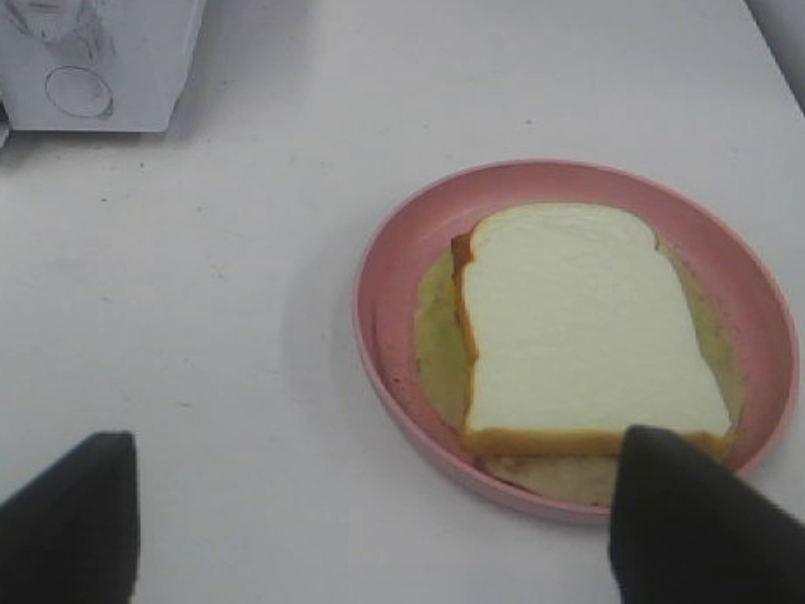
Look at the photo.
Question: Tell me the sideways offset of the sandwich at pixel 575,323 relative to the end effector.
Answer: 9.3 cm to the right

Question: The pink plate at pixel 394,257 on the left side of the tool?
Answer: No

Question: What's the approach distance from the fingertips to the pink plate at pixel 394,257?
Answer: 32.4 cm

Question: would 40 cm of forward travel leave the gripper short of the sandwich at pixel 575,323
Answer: No

